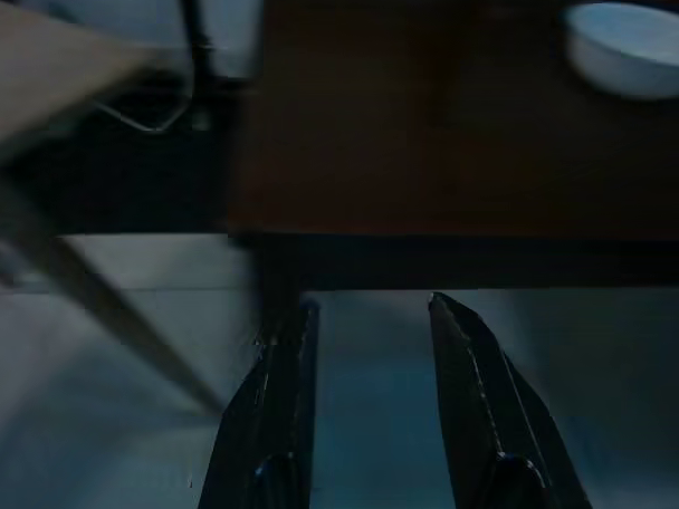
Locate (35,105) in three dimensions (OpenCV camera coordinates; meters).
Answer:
(-0.207, -0.101, 0.313)

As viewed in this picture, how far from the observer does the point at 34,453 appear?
2.660ft

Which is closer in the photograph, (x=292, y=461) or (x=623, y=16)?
(x=292, y=461)

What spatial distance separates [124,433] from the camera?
0.831 m

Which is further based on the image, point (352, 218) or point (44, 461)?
point (44, 461)

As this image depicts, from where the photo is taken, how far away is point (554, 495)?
62mm

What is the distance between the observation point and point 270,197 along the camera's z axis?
27.9 centimetres

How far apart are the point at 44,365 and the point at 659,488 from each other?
1161 mm

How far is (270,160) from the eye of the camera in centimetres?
30.2

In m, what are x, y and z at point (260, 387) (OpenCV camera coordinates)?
(-0.013, 0.022, 0.077)

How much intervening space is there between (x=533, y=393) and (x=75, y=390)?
3.260 ft

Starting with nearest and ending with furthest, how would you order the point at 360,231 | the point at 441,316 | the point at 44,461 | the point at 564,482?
the point at 564,482 → the point at 441,316 → the point at 360,231 → the point at 44,461

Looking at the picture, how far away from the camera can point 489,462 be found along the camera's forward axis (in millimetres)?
68

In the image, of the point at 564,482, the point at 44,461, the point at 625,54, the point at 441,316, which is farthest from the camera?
the point at 44,461

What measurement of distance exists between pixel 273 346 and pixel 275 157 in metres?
0.236

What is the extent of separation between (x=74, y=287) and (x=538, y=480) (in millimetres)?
538

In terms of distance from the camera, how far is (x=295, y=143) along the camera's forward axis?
1.041 ft

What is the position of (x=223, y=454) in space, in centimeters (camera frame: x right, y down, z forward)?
(-1.7, 3.0, 6.9)

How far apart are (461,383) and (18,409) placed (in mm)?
1024

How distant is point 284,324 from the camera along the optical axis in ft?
0.300

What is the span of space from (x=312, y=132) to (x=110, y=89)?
6.24 inches

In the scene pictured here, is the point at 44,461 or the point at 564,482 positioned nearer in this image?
the point at 564,482

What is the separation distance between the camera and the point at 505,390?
0.247 ft
